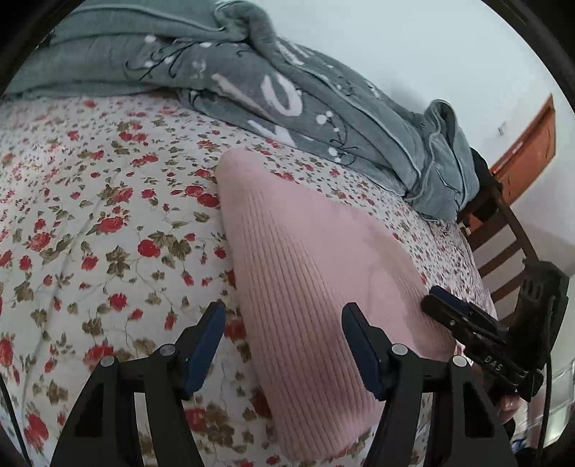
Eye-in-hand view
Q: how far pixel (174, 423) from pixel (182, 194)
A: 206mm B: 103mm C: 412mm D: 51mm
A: A
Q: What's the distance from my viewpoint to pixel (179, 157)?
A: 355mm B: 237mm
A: B
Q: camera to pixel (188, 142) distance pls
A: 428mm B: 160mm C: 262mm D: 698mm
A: C
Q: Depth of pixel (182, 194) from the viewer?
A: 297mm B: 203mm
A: B
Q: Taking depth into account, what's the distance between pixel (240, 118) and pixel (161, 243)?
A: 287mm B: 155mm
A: A
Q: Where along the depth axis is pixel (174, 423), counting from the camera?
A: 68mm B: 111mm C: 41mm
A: C
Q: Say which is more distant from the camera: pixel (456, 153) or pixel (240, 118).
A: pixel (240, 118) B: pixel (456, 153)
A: B
